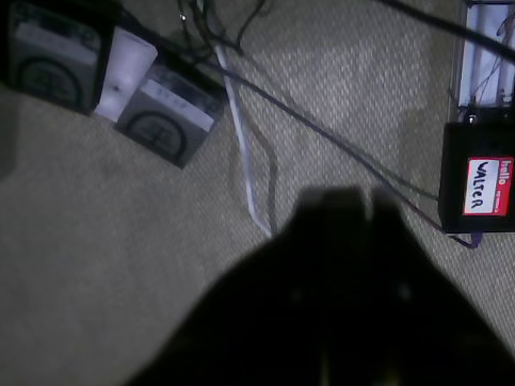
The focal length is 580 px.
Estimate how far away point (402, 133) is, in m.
0.65
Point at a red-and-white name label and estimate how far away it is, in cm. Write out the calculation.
Location: (486, 185)
Edges: (485, 215), (492, 157)
Size in the image = sqrt((492 - 485)^2 + (215 - 157)^2) = 58 px
Actual size: about 6.8 cm
Distance = focal length * actual size / size in the image = 580 * 6.8 / 58 = 68.0 cm
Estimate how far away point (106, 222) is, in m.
0.73
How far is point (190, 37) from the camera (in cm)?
60.3
